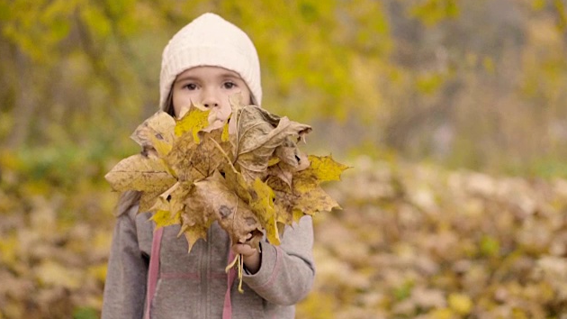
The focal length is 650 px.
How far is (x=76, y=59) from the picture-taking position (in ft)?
33.8

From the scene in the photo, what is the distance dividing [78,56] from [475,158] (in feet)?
39.9

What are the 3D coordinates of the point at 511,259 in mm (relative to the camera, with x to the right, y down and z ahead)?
(1595, 695, 4523)

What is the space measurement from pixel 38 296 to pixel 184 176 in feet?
9.58

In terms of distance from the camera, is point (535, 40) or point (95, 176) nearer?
point (95, 176)

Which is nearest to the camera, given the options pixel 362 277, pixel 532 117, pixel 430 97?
pixel 362 277

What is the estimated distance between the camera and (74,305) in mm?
4121

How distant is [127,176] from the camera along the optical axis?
5.46 ft

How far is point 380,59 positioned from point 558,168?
16.9ft

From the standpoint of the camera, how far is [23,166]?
8.35m

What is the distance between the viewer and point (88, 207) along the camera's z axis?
694cm

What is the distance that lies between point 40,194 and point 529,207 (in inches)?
204

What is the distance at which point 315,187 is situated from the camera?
169 centimetres

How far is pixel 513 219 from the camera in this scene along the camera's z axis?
5.47 metres

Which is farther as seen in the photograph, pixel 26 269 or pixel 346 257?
pixel 346 257

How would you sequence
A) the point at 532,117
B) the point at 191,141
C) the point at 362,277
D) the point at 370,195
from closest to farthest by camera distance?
the point at 191,141, the point at 362,277, the point at 370,195, the point at 532,117

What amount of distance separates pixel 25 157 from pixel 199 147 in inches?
332

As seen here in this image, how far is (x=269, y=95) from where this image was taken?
13217 mm

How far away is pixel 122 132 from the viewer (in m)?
12.7

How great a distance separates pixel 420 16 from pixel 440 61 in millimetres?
924

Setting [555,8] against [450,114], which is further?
[450,114]

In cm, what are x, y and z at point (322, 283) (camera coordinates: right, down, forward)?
(29, 92, 479)

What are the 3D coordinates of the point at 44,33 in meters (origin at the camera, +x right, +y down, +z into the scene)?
(-2.05, -1.08, 5.55)
